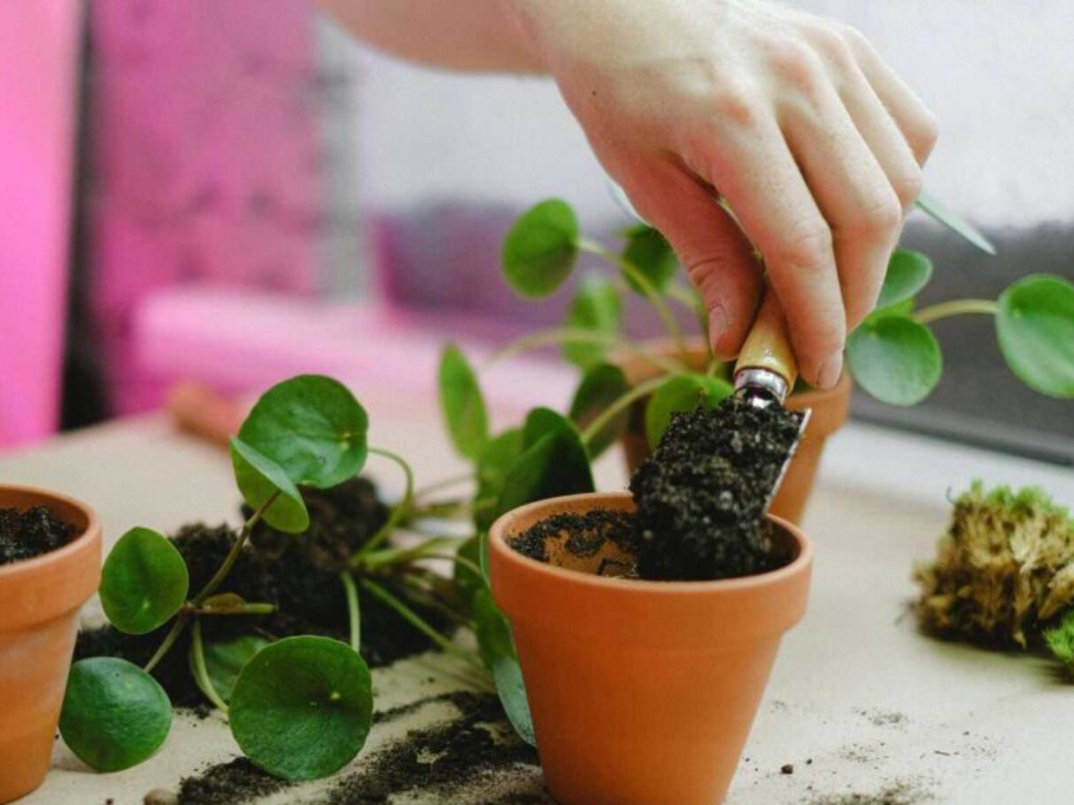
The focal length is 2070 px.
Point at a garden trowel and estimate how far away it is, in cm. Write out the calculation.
Location: (770, 374)
Opposite edges: (764, 294), (767, 508)
Size in pixels = √((767 - 764)² + (508 - 294)²) = 214 px
True size ≈ 6.5 cm
Depth = focal length × true size / size in pixels = 2070 × 6.5 / 214 = 62.9 cm
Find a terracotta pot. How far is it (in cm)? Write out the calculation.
Location: (641, 669)
Opposite edges: (510, 514), (732, 777)
Size in pixels = √((732 - 510)² + (777 - 514)²) = 344 px
True size ≈ 9.8 cm
Depth = focal length × true size / size in pixels = 2070 × 9.8 / 344 = 59.0 cm
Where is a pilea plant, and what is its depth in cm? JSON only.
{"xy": [694, 375], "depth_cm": 72.2}
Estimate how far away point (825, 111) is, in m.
0.617
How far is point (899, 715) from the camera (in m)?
0.675
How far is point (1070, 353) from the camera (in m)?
0.746
